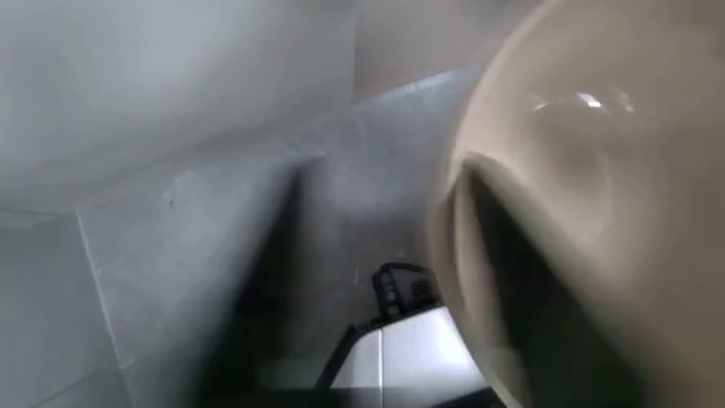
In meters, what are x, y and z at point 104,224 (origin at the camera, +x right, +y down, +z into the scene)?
(-0.368, 0.029, 0.649)

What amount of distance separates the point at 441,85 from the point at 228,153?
334mm

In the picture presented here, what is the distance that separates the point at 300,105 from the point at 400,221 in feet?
0.814

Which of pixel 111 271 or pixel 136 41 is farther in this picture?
pixel 111 271

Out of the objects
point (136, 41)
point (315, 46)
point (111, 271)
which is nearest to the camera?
point (136, 41)

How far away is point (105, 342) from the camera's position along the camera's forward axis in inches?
25.26

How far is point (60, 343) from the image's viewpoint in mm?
562

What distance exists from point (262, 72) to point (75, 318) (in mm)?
438

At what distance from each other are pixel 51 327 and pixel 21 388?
0.079m

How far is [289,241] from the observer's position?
0.683 meters

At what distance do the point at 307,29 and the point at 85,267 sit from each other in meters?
0.505

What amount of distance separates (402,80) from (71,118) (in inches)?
18.07

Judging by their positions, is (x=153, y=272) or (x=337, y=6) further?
(x=153, y=272)

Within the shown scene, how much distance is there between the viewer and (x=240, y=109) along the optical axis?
1.581 feet

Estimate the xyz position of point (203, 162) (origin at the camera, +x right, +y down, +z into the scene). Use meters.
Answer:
(-0.226, -0.059, 0.648)

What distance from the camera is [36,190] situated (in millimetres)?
480

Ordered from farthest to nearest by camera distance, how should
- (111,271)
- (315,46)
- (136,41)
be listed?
(111,271) > (315,46) > (136,41)

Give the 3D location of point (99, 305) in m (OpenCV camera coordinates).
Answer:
(-0.373, 0.143, 0.649)

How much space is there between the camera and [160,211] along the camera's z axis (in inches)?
25.95

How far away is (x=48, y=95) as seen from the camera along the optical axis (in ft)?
0.992

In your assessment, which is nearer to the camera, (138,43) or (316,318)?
(138,43)

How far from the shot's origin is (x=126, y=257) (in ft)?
2.147

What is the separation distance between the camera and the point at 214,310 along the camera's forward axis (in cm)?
67.0
